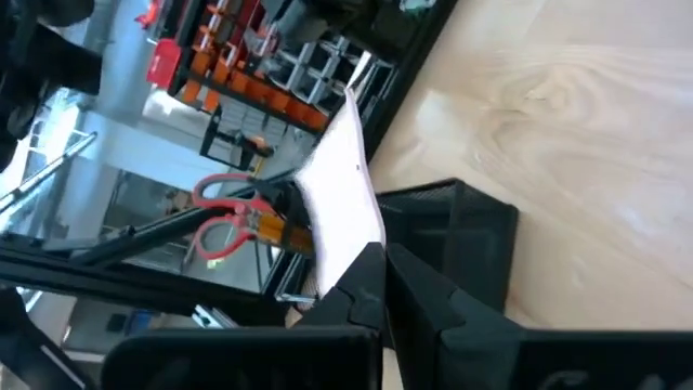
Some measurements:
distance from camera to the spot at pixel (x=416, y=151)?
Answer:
roughly 12.5 in
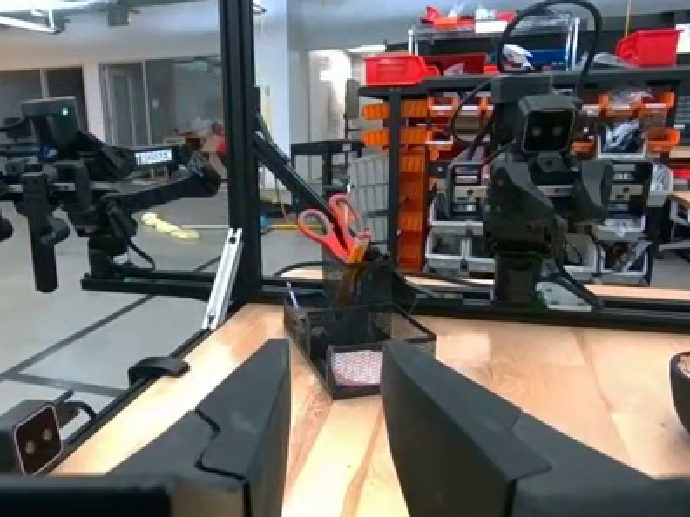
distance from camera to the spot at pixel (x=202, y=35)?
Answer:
roughly 205.7 in
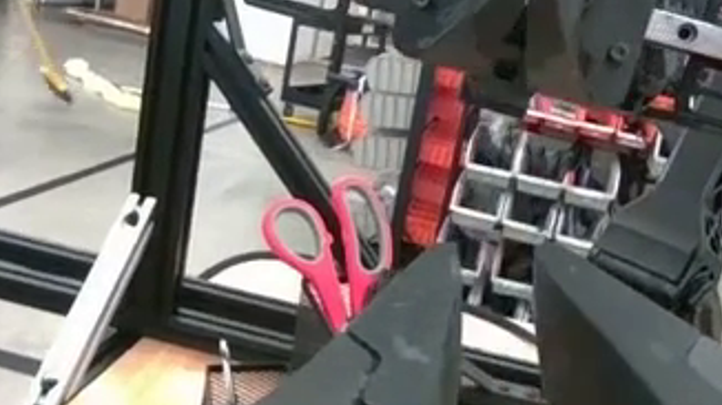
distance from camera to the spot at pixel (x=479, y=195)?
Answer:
roughly 83.0 in
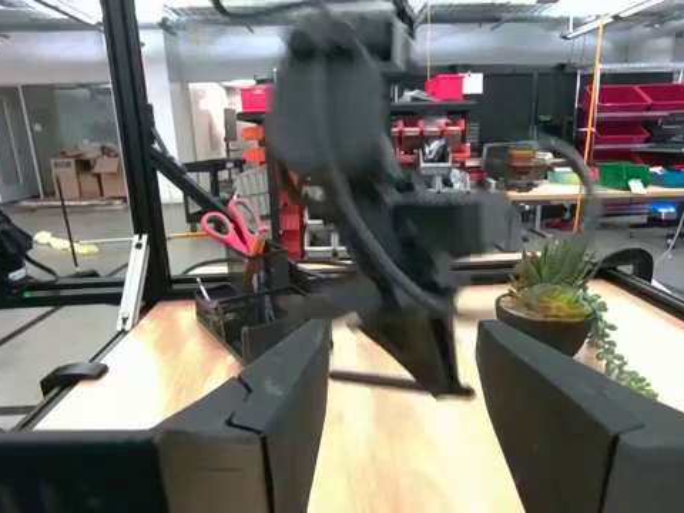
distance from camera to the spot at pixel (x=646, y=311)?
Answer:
roughly 24.1 in
